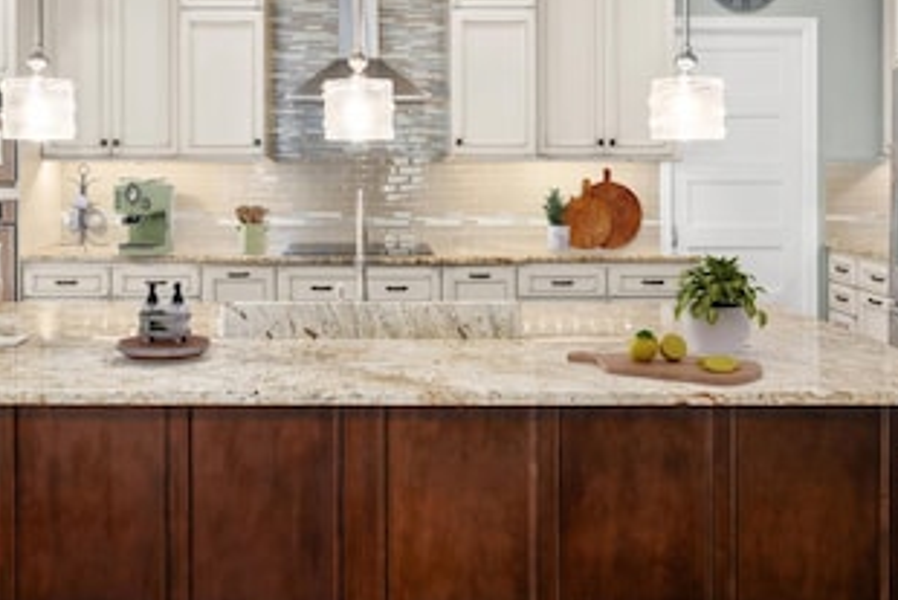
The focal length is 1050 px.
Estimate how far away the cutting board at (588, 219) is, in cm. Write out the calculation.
Edge pixels: (587, 180), (587, 249)
Physical size: about 36.4 cm
Apparent size = 249 - 180 = 69 px
Distance = focal length * physical size / apparent size = 1050 * 36.4 / 69 = 553.9 cm
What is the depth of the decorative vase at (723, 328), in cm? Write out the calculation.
Edge pixels: (681, 327), (757, 326)
Physical size: about 20.4 cm
Apparent size = sqrt((757 - 681)^2 + (327 - 326)^2) = 76 px
Distance = focal length * physical size / apparent size = 1050 * 20.4 / 76 = 281.8 cm
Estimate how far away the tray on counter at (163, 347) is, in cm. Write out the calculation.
Edge pixels: (117, 349), (209, 346)
Physical size: about 25.4 cm
Apparent size = sqrt((209 - 117)^2 + (349 - 346)^2) = 92 px
Distance = focal length * physical size / apparent size = 1050 * 25.4 / 92 = 289.9 cm
